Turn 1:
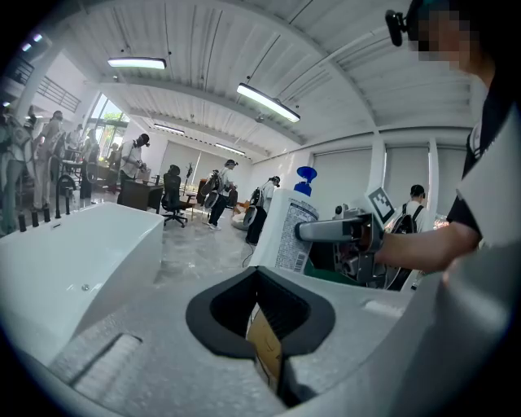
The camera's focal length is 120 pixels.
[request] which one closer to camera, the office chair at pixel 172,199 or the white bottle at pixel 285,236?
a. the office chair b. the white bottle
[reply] b.
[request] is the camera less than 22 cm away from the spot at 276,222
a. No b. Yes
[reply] b.
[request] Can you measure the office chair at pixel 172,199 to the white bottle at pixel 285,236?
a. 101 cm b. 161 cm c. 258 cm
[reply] c.
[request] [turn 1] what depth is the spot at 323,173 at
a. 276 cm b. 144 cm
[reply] a.
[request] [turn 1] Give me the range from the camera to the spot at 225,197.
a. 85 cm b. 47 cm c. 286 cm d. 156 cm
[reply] c.
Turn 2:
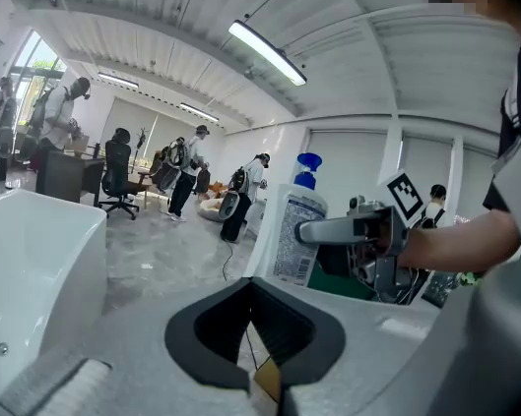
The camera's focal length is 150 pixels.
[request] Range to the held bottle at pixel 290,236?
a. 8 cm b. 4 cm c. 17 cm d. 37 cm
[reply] c.
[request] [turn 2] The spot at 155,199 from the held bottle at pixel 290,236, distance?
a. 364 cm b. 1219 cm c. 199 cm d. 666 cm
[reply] a.
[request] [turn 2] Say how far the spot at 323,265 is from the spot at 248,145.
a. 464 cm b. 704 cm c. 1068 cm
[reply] a.
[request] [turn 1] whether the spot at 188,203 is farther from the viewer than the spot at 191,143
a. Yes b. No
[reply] b.
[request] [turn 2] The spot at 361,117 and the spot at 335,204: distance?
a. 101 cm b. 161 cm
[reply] b.
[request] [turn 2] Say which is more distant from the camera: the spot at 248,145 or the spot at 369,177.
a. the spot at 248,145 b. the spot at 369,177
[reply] a.
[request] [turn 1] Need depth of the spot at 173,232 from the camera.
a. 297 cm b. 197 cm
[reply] b.
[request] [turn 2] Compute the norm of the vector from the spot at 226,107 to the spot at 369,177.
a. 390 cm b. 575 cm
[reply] a.
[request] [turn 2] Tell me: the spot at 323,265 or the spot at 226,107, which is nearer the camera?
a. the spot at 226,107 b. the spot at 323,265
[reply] b.
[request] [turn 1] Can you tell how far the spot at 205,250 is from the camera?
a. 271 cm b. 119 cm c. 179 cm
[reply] c.
